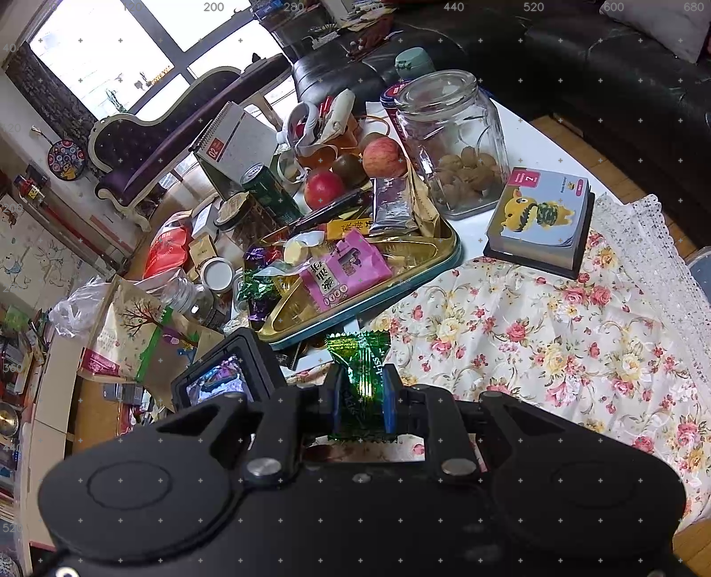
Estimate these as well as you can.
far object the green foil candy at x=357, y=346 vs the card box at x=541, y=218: The card box
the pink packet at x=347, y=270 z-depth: 404 millimetres
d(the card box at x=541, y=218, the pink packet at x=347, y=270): 245 millimetres
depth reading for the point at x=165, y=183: 2390 millimetres
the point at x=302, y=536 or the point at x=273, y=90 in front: The point at x=302, y=536
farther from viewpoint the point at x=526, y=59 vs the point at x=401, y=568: The point at x=526, y=59
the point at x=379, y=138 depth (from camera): 518 millimetres
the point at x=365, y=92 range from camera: 753 millimetres
